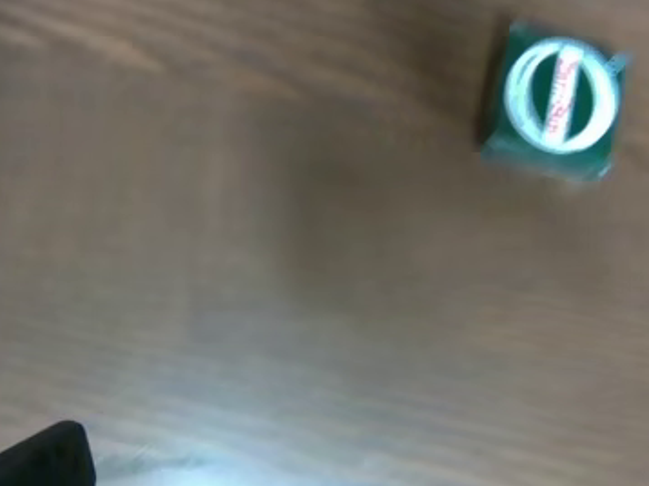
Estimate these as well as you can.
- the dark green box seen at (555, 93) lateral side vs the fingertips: Right
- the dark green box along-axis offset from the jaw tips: 22.4 cm
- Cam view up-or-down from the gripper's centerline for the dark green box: Up
